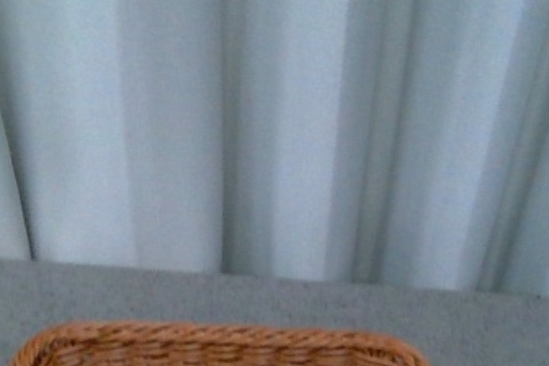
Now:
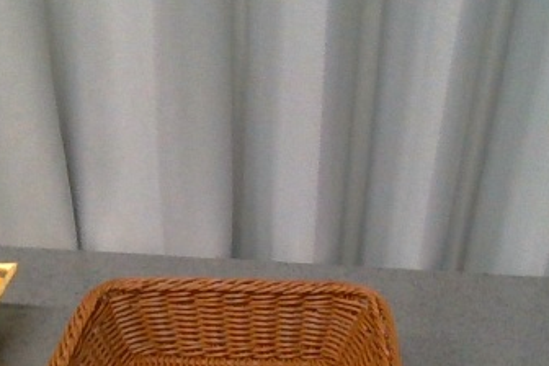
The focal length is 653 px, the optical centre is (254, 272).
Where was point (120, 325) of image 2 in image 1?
out of view
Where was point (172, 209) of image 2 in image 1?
[146, 215]
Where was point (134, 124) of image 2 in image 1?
[95, 108]
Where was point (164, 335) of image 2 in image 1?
out of view
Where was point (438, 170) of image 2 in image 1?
[486, 170]
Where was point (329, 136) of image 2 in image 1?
[347, 125]
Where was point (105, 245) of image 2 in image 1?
[64, 254]
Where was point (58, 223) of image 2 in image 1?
[3, 229]
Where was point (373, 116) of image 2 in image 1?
[403, 99]
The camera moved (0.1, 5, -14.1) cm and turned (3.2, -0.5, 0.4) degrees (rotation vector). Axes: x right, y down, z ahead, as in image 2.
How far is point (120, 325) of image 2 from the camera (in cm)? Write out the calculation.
Same point in image 1: out of view, so can't triangulate
Depth by eye ≈ 53.6 cm
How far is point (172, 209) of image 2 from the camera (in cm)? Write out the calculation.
Same point in image 1: (146, 215)
Lens distortion: small
Without the rotation = (146, 215) rotated by (-3.2, 0.5, -0.4) degrees = (152, 252)
Shift in y = 252 - 209 = 43 px
Pixels from centre = 252 - 272 = -20 px
Depth = (focal length · move down - pixels from centre · move ahead) / shift = (653 · 5 - (-20) · (-14.1)) / 43 = (3265 - 282) / 43 = 2983 / 43 = 69.4 cm
